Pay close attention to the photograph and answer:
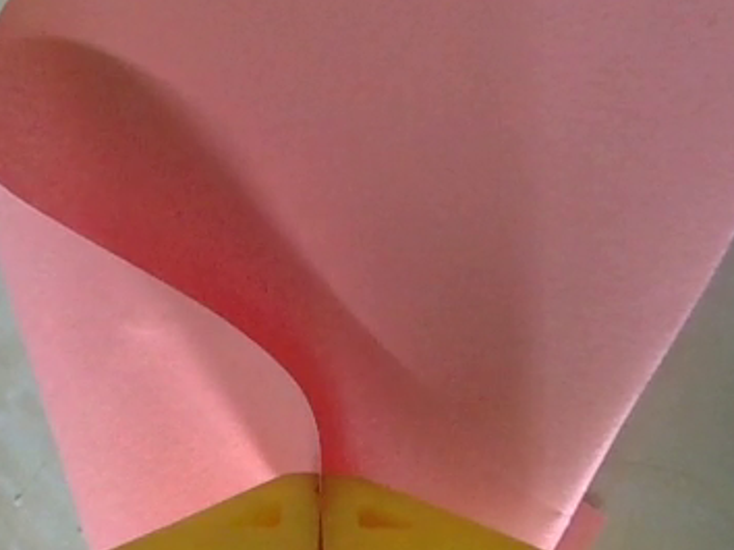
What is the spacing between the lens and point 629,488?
0.279 ft

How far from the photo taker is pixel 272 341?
0.343 ft

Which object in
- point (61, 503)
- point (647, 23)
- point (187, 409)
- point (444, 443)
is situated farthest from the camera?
point (61, 503)

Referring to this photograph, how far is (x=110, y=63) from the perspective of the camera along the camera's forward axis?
0.11 meters

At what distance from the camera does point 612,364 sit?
8.3 centimetres

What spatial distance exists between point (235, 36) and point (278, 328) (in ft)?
0.12

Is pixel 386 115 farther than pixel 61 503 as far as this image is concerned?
No

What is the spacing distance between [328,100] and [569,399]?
4.2 cm

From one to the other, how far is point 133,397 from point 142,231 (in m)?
0.03

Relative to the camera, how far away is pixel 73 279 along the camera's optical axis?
0.404 ft

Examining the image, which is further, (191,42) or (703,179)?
(191,42)

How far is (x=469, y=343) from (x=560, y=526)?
2.1 centimetres

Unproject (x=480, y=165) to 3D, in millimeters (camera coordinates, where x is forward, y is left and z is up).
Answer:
(85, -12, 12)

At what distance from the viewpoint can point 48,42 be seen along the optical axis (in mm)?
115

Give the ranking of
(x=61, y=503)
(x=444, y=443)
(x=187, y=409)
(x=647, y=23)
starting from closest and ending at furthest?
(x=647, y=23) < (x=444, y=443) < (x=187, y=409) < (x=61, y=503)

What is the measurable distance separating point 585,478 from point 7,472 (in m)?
0.11

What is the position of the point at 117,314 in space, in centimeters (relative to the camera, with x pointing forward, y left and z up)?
(11.9, 3.7, -0.6)

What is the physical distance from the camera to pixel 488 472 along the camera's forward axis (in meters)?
0.09

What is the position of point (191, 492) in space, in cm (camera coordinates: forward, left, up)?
(11.7, 2.5, -3.1)

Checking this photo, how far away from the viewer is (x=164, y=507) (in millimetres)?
121

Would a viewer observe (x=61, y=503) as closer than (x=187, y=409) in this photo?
No

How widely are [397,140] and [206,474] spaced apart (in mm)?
56

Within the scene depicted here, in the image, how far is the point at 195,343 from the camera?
0.11 meters
